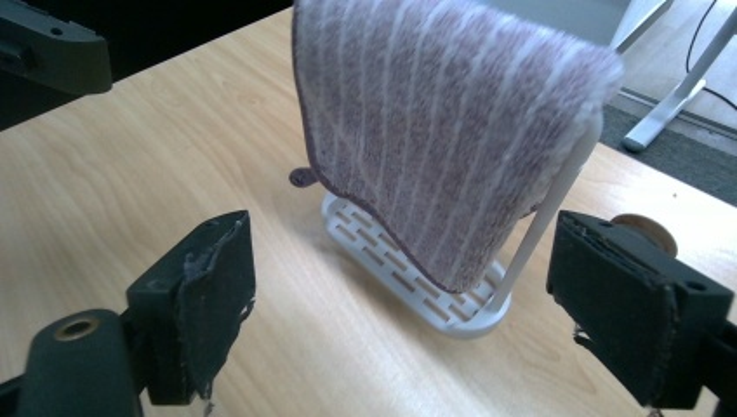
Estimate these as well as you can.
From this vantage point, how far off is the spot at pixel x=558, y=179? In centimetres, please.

14.7 centimetres

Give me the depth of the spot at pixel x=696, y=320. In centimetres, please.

6.2 centimetres

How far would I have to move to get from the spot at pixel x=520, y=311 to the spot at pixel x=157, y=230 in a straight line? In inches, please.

12.0 inches

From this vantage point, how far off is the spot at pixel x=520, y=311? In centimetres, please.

26.8 centimetres

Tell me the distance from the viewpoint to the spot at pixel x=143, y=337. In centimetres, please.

6.3 centimetres

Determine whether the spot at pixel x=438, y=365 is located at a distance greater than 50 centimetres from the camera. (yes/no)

no

